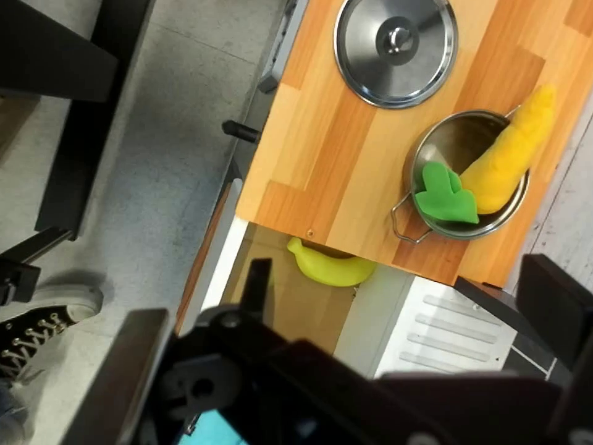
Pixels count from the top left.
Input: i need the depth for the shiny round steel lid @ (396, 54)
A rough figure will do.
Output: About 14 inches
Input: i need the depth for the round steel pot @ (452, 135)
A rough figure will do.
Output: About 15 inches
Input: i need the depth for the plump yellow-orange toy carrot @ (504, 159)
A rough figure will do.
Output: About 14 inches
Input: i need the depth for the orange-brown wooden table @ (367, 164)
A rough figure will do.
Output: About 15 inches
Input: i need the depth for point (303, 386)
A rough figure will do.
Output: About 3 inches
